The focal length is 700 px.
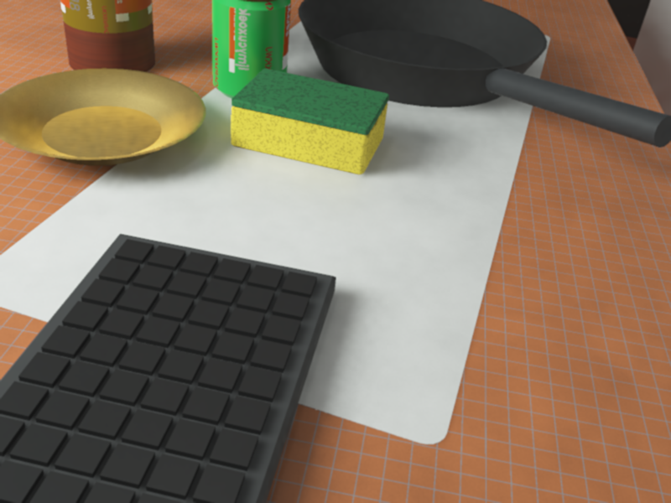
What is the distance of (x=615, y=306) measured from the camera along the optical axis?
1.382 ft

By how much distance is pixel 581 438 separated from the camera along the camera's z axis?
0.336 m

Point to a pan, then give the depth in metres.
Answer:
(456, 47), 0.752 metres

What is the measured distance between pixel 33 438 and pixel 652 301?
1.145ft

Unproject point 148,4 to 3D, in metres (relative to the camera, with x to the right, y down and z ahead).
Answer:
(-0.162, -0.213, 0.608)

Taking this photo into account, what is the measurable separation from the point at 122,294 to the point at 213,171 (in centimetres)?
16.0

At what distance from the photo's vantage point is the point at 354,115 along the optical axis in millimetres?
510

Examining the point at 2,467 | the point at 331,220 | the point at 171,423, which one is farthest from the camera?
the point at 331,220

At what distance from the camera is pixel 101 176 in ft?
1.588

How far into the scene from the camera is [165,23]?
73.9cm

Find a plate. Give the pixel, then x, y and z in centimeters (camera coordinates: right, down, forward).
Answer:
(99, 115), at (-18.4, -10.6, 54.8)

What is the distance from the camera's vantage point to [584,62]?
30.11 inches

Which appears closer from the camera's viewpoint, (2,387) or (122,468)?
(122,468)

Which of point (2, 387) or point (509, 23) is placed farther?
point (509, 23)

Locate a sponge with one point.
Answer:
[309, 120]

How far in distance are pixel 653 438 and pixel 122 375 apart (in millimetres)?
253

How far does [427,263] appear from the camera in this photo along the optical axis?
43.8 centimetres

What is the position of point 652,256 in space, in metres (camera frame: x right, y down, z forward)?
(0.211, 0.003, 0.469)

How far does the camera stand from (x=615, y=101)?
1.655 feet

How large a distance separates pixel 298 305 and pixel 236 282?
0.039 meters
